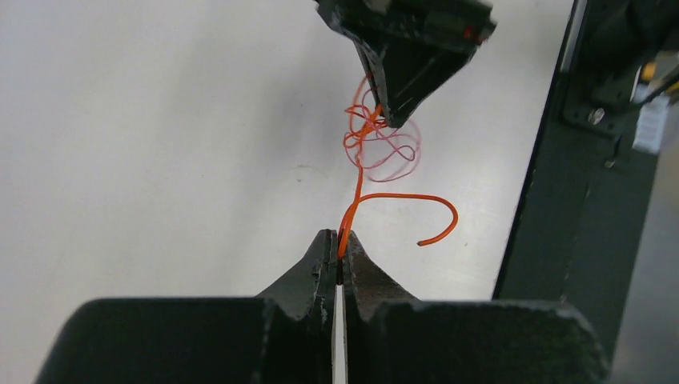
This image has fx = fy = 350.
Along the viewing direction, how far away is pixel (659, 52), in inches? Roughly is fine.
approx. 13 inches

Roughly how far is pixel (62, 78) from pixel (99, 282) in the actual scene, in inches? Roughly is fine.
approx. 9 inches

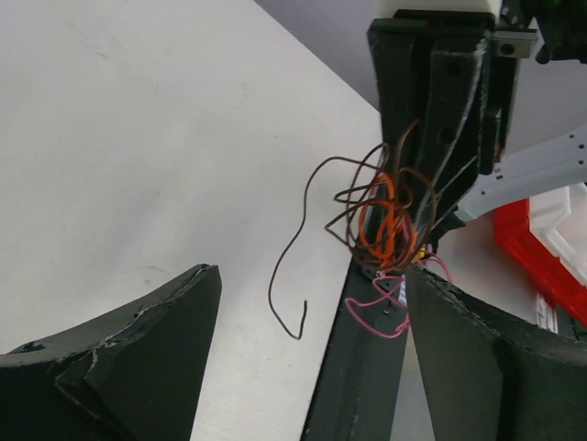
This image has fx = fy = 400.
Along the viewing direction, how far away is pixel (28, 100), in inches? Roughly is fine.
approx. 16 inches

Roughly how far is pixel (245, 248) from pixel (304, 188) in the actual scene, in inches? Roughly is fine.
approx. 6 inches

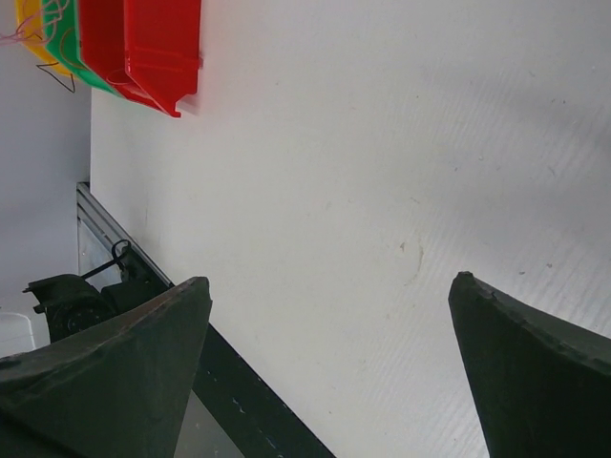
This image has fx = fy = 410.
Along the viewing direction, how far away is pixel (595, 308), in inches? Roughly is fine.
approx. 9 inches

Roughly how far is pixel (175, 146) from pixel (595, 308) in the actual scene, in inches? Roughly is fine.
approx. 18 inches

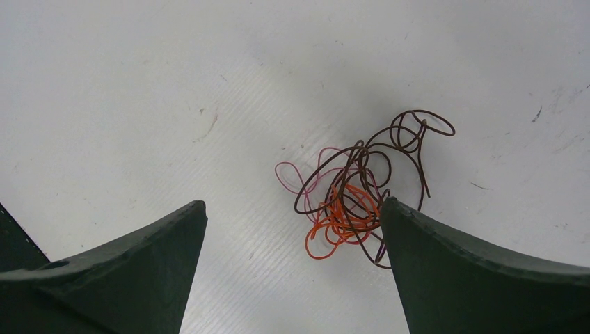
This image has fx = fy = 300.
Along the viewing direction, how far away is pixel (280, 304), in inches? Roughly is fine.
approx. 11 inches

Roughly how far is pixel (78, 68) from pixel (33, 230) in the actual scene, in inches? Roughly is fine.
approx. 7 inches

